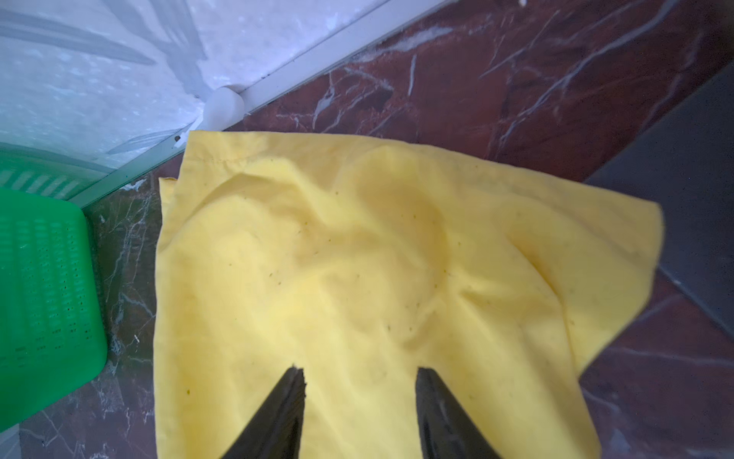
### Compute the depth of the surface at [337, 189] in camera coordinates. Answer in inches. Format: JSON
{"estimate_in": 5.8}

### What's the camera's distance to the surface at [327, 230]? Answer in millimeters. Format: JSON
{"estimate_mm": 153}

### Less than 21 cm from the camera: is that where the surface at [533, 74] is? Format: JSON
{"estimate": true}

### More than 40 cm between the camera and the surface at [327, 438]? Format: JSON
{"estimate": false}

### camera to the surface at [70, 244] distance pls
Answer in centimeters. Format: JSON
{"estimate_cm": 28.7}

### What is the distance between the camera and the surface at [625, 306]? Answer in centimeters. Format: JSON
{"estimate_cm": 10.8}

